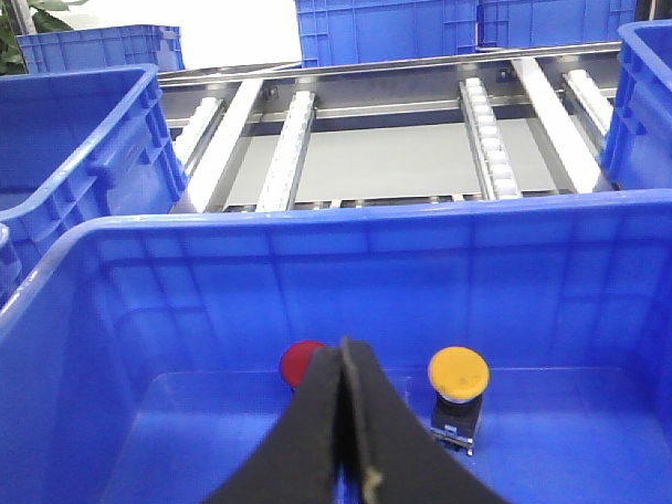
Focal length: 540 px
- range to pixel column 643, row 8: 155.0 cm.
- pixel column 11, row 265 camera depth: 40.5 cm.
- camera range to pixel column 143, row 130: 60.3 cm.
- camera-to-pixel column 227, row 119 distance: 89.1 cm.
- distance from camera to pixel column 525, row 252: 37.5 cm.
- pixel column 579, row 51 vs pixel column 374, row 217 farther: Pixel column 579, row 51.
